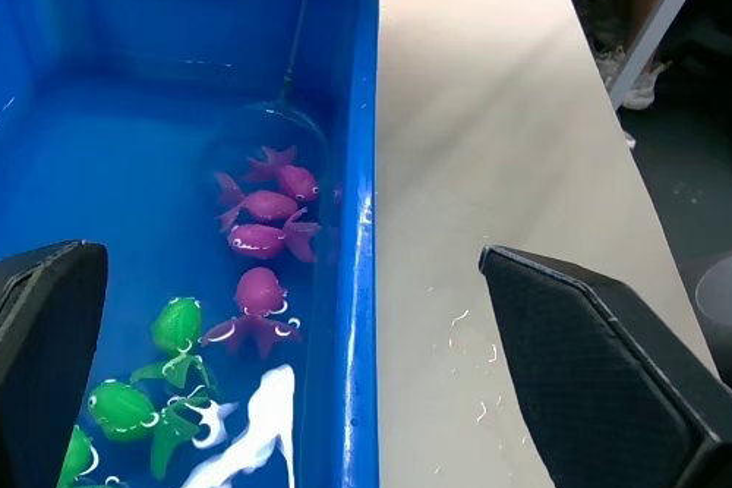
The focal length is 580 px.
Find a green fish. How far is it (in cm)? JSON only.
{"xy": [120, 412], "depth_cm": 17.8}
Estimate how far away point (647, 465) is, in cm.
6.1
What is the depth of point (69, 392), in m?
0.080
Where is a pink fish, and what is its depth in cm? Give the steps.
Location: (265, 207)
Endpoints: (222, 202), (289, 197)
Apparent size = √((289 − 222)² + (202 − 197)²) = 67 px
Real size ≈ 3.1 cm
Distance from the camera = focal length × real size ÷ apparent size = 580 × 3.1 ÷ 67 = 26.8 cm
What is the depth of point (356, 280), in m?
0.166
